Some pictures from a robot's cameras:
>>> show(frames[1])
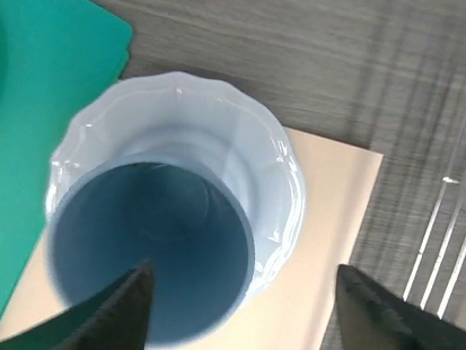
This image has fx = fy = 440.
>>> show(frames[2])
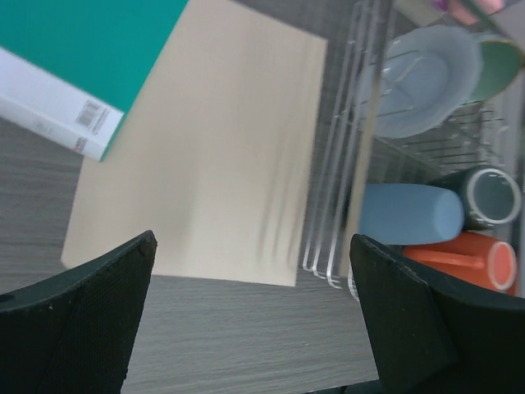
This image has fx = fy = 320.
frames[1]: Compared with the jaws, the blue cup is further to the left in the image.
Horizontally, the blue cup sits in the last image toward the right.
